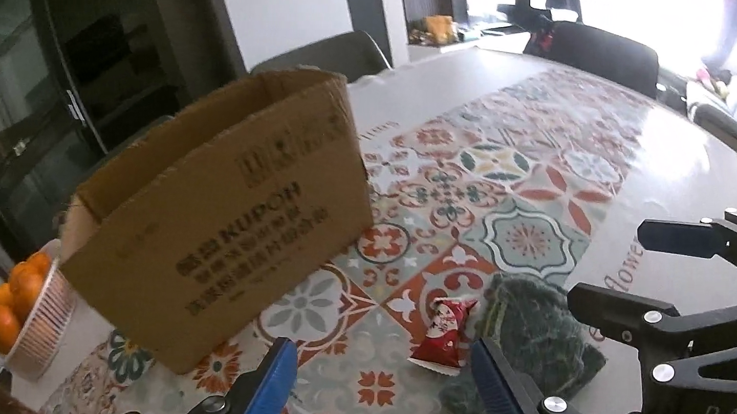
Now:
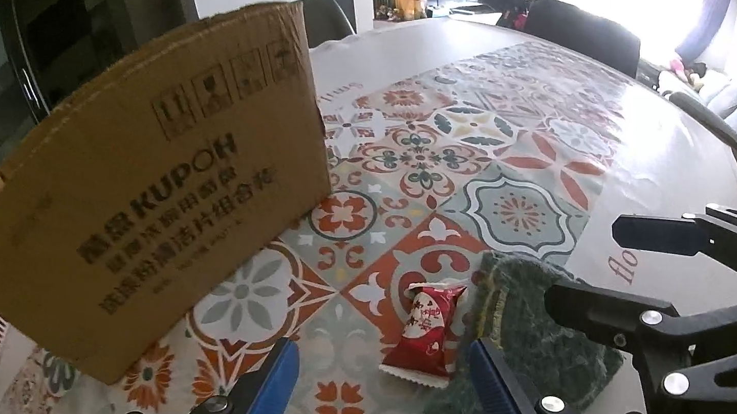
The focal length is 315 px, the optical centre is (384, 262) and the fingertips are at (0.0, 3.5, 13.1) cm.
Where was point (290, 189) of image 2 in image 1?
[340, 223]
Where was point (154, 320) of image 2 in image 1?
[226, 323]
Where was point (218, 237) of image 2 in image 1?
[284, 260]
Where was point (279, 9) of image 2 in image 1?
[328, 84]
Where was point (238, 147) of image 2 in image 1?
[302, 192]
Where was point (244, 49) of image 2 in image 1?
[304, 118]
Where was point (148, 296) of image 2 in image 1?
[225, 303]
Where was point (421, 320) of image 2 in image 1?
[440, 325]
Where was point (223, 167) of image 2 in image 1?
[290, 207]
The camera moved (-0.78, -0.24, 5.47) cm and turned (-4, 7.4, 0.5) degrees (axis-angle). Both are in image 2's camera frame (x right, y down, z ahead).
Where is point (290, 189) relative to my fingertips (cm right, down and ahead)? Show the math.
In image 1: (340, 223)
Lens distortion: too large to triangulate
Depth by eye: about 20.2 cm
Right of the camera: about -6.3 cm
Down from the camera: about -4.9 cm
From the fingertips = (right, down, depth) - fingertips = (-6.3, -4.9, 20.2) - (0.0, 3.5, 13.1) = (-6.3, -8.4, 7.1) cm
Between the fingers? no
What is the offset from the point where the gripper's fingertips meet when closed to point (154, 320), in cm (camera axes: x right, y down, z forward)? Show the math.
In image 1: (226, 323)
Lens distortion: too large to triangulate
Depth by eye: about 16.1 cm
Right of the camera: about -14.8 cm
Down from the camera: about 3.7 cm
From the fingertips = (right, down, depth) - fingertips = (-14.8, 3.7, 16.1) - (0.0, 3.5, 13.1) = (-14.8, 0.2, 3.0) cm
Between the fingers? no
